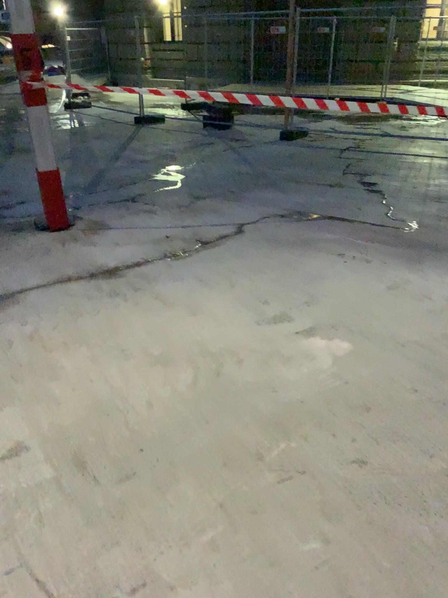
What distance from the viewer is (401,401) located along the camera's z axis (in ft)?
7.36

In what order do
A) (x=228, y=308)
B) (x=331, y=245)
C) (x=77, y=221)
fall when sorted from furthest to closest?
(x=77, y=221) → (x=331, y=245) → (x=228, y=308)

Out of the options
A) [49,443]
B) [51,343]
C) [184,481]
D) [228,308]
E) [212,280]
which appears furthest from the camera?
[212,280]

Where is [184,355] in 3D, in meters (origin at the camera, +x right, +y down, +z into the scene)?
(-0.20, 0.33, 2.62)

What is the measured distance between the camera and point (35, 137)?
4.00 m

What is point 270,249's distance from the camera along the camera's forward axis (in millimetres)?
3992

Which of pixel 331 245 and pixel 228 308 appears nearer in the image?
pixel 228 308

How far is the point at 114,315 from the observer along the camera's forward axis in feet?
9.82

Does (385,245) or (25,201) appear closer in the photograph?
(385,245)

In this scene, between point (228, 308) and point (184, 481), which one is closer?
point (184, 481)

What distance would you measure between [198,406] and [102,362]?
616 mm

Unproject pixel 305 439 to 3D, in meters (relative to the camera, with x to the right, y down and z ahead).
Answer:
(0.34, 0.60, 2.03)

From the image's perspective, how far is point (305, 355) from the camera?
2.61 m

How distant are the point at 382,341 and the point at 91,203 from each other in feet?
10.9

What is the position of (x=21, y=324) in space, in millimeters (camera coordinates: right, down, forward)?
(-1171, 187, 2873)

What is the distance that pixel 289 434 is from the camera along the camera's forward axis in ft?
6.76

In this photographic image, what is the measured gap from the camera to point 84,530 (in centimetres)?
164

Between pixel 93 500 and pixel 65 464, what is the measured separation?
0.22 m

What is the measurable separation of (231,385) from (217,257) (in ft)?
5.42

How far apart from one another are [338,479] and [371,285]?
180 centimetres

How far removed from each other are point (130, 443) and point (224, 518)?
0.52 meters

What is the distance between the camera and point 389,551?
61.7 inches

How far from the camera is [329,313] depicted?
9.88 ft
